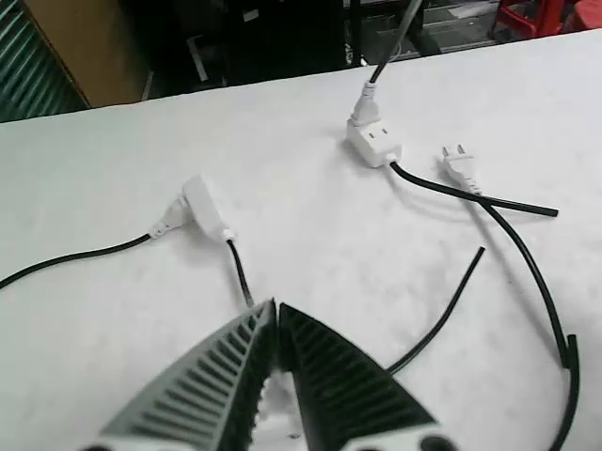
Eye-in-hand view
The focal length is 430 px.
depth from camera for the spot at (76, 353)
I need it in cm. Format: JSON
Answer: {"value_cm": 27.1}
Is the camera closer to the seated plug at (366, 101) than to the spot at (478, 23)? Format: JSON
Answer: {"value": true}
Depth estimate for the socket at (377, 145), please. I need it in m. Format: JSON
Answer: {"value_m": 0.332}
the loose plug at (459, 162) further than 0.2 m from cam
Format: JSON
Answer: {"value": true}
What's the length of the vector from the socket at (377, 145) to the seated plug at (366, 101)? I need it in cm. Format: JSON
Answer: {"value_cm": 3.9}
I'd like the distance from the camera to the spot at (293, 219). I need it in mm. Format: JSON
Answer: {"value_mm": 318}
